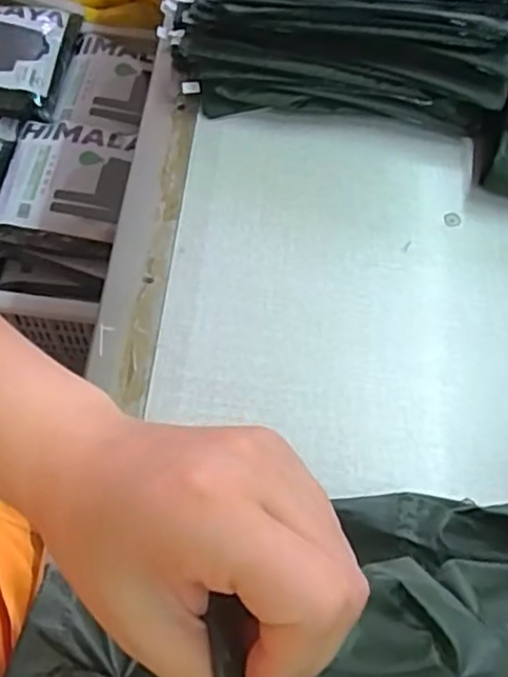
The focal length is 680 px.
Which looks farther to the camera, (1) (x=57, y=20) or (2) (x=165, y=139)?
(1) (x=57, y=20)

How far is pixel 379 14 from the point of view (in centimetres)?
58.5

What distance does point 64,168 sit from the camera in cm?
101.4

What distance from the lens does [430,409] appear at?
0.532 metres

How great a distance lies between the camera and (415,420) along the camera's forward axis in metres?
0.528

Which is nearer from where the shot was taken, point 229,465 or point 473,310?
point 229,465

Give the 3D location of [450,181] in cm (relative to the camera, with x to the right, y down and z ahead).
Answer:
(17.7, -14.2, 61.5)

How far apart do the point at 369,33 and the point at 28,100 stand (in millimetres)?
675

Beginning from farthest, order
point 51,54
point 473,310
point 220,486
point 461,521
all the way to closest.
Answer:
point 51,54 → point 473,310 → point 461,521 → point 220,486

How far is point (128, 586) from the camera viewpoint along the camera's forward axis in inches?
7.66

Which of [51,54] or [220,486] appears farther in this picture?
[51,54]

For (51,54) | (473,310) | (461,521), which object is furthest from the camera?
(51,54)

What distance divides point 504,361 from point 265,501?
41.6cm

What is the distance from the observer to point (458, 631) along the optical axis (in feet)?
0.844

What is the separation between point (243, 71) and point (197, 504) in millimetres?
503

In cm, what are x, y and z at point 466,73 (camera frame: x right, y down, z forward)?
(18.7, -23.4, 59.2)

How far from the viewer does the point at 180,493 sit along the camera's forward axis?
7.19 inches

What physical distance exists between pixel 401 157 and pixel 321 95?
9.3cm

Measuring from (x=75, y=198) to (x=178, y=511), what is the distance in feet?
2.931

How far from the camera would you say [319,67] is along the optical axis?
1.958ft

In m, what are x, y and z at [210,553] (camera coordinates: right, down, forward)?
(-0.011, 0.052, 0.176)

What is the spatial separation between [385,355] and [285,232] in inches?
5.23

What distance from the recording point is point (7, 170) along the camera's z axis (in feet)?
3.370
